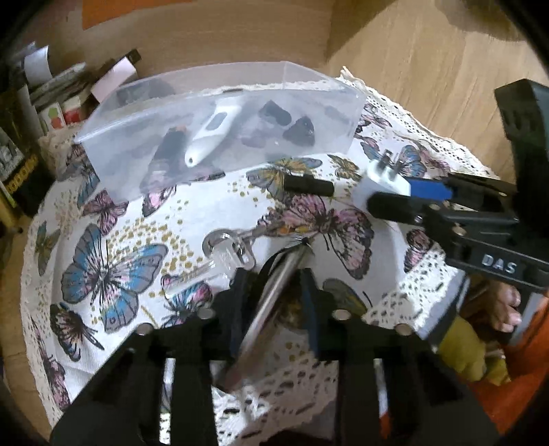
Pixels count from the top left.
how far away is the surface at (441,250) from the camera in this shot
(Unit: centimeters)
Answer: 14 cm, roughly.
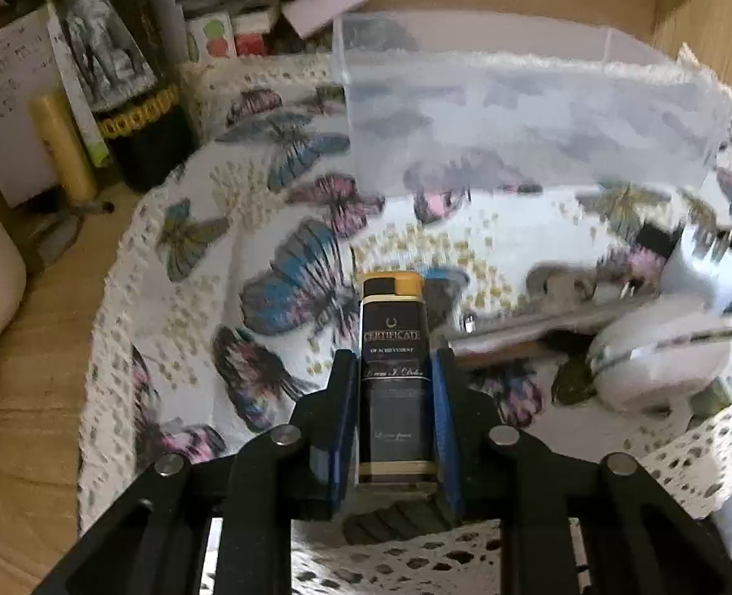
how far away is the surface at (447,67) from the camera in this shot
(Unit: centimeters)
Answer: 14 cm, roughly.
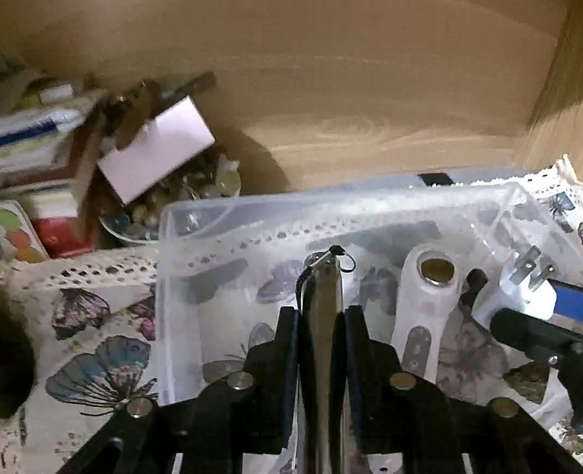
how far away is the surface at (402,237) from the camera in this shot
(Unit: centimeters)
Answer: 27 cm, roughly.
